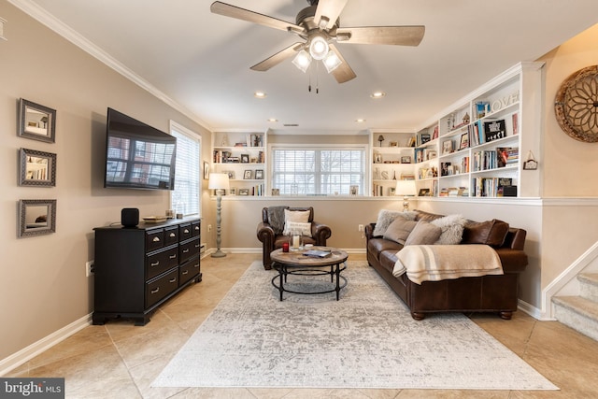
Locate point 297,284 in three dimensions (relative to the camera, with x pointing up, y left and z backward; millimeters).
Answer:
(-1086, 18, -3459)

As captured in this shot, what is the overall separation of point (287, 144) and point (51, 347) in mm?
4463

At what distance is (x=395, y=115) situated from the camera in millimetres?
4488

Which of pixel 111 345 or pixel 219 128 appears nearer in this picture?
pixel 111 345

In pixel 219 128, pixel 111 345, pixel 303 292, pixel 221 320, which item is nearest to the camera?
pixel 111 345

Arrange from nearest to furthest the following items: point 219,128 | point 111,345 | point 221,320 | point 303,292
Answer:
point 111,345, point 221,320, point 303,292, point 219,128

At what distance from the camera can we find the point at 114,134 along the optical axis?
2.49 metres

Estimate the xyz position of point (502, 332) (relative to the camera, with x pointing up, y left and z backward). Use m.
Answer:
(-1.12, -1.71, -2.29)

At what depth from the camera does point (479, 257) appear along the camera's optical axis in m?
2.44

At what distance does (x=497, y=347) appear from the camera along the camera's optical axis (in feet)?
6.67

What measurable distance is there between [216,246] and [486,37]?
5.03 metres

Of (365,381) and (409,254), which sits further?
(409,254)

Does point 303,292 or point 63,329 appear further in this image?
point 303,292

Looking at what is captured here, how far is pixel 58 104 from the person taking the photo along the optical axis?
2.11 m

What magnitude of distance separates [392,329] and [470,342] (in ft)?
1.87

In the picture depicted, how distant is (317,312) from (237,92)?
2776mm

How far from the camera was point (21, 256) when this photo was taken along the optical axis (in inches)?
73.0

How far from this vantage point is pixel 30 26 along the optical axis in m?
1.90

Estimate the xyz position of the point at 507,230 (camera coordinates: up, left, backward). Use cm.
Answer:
(-29, -200, -259)

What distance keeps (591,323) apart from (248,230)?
15.2 ft

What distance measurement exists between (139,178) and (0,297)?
4.71ft

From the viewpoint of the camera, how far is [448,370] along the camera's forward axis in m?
1.76

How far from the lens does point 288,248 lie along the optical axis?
3.27 m
